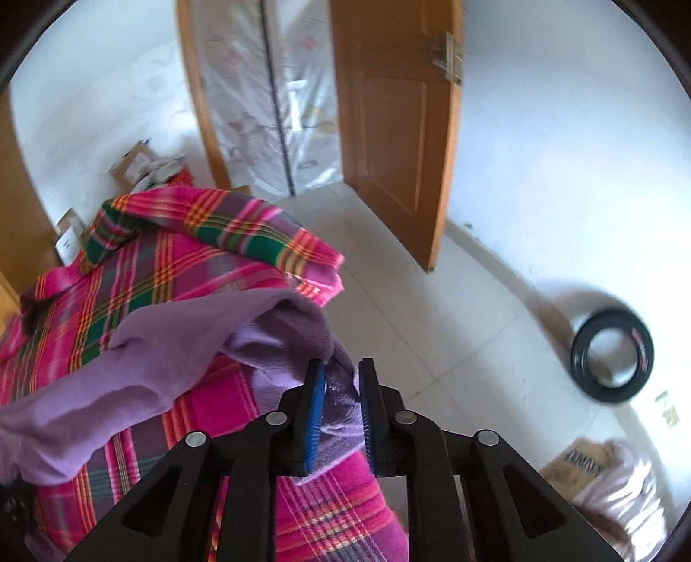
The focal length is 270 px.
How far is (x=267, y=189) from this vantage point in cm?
158.8

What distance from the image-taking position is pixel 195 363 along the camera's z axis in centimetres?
13.8

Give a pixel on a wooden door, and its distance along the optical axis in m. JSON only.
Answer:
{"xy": [397, 129], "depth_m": 0.944}

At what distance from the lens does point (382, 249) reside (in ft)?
4.214

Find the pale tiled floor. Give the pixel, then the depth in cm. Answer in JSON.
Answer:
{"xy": [453, 302], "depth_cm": 105.0}

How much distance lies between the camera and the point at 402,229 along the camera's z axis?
1242mm

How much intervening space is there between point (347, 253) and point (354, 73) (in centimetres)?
98.1

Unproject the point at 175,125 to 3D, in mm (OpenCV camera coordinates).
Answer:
(-765, -779, 838)

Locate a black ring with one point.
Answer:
(613, 355)

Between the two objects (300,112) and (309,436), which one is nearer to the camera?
(309,436)

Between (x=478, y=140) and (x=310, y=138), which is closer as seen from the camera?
(x=478, y=140)

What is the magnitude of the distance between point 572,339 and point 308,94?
188.5cm

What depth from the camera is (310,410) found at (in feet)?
0.280

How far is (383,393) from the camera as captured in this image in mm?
94

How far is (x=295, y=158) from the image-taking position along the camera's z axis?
154.0 cm

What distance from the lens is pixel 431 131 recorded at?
2.495 ft

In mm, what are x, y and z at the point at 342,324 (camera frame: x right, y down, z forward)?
(-7, 105, 1031)

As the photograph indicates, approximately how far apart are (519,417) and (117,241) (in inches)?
45.48

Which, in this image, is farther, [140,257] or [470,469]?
[140,257]

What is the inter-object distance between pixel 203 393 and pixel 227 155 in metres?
1.553
